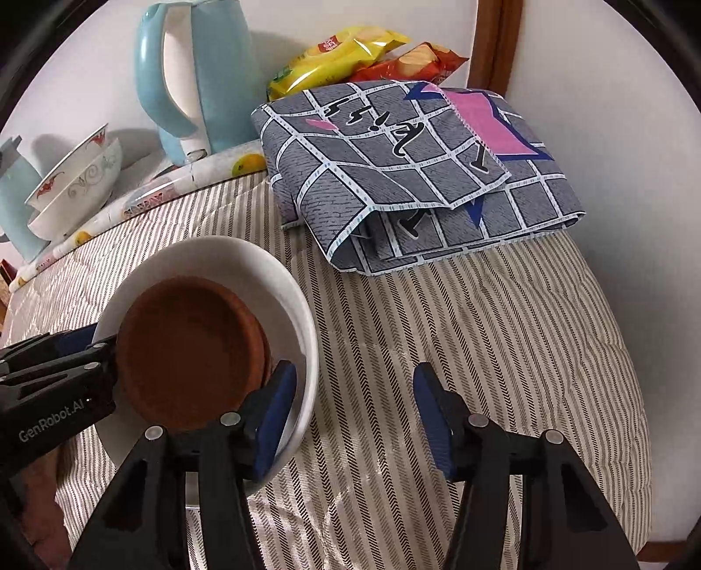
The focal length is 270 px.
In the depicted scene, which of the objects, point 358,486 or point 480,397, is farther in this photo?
point 480,397

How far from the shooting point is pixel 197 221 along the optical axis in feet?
0.682

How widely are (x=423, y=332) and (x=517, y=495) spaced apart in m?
0.122

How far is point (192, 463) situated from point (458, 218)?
21.2cm

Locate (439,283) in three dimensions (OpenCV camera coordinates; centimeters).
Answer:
(5.6, -1.0, 17.4)

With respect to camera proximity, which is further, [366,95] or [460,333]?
[366,95]

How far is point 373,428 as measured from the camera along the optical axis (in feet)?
0.430

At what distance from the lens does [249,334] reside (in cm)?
11.0

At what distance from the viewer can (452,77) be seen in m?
0.339

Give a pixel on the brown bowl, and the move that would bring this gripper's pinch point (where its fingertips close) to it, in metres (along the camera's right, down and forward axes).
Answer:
[189, 351], offset (-0.079, -0.012, -0.023)

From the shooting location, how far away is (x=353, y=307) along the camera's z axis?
0.166 meters

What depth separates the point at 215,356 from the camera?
11.0cm

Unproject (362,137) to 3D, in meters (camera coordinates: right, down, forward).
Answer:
(0.005, -0.126, 0.183)

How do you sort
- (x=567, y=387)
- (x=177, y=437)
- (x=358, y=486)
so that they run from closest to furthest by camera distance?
(x=177, y=437)
(x=358, y=486)
(x=567, y=387)

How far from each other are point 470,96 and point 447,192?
13.8cm

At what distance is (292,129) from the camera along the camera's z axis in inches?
6.18

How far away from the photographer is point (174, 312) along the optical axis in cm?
10.6

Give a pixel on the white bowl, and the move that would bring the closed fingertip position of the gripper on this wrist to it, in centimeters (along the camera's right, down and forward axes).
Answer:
[263, 281], offset (-4.2, -4.4, -1.3)

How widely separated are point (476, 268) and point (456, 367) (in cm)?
7.7
